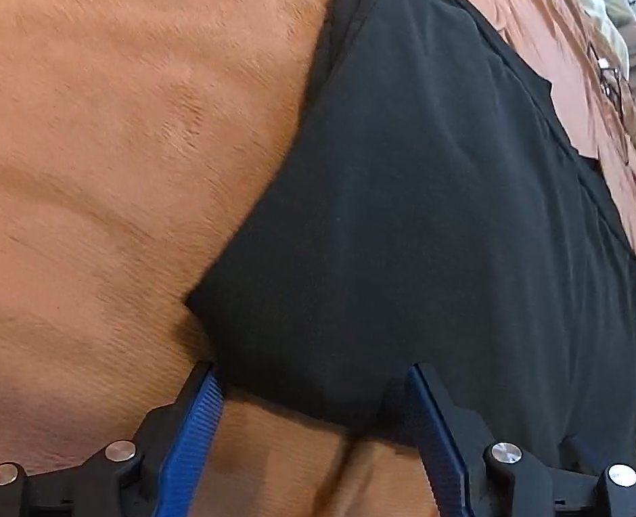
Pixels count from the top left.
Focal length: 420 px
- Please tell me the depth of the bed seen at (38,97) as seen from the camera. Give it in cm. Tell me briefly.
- It's about 9.7 cm away.
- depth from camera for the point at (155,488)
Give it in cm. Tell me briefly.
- Roughly 6.5 cm.
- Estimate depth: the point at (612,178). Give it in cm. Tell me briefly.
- 54.7 cm from the camera.
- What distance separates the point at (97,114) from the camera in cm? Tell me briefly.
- The depth is 10.8 cm.
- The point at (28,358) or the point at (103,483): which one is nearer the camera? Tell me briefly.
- The point at (103,483) is nearer.
